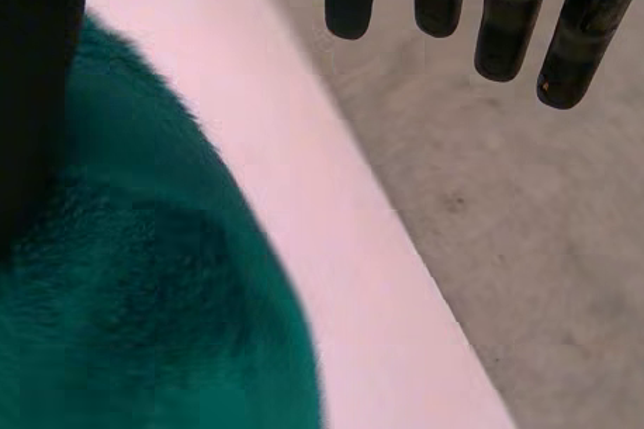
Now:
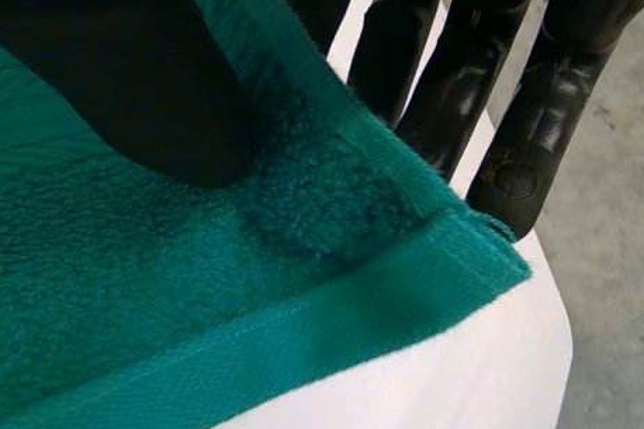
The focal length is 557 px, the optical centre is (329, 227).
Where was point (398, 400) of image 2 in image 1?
out of view
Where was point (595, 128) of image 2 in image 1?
[569, 356]
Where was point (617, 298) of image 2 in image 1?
out of view
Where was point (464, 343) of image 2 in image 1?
out of view
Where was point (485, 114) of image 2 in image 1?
[469, 347]
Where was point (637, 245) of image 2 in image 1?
out of view
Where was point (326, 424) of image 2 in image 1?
out of view
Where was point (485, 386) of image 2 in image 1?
out of view
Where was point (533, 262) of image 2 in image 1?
out of view
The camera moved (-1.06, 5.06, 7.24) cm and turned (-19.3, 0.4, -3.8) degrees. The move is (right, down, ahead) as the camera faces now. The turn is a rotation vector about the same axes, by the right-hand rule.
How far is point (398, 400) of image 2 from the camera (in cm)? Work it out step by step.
In image 1: out of view, so can't triangulate
Depth ~ 30.8 cm
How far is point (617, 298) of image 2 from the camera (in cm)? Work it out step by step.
In image 1: out of view, so can't triangulate
Depth ~ 61.0 cm
